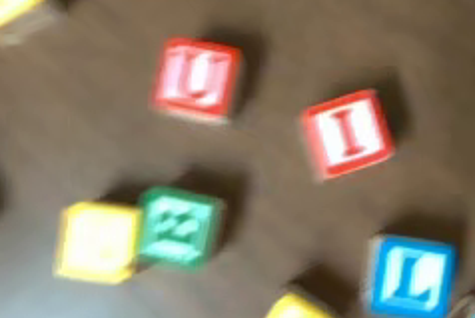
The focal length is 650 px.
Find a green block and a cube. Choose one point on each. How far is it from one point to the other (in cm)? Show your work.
Green block: at (182, 213), depth ≈ 27.2 cm
Cube: at (346, 127), depth ≈ 26.7 cm
Difference in the image plane ≈ 7.7 cm
Depth difference = 27.2 - 26.7 = 0.5 cm
Straight-line distance = √(difference in the image plane² + depth difference²) = √(7.7² + 0.5²) = 7.7 cm
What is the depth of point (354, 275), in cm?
29.6
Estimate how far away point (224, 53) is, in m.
0.27
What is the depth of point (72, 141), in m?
0.31
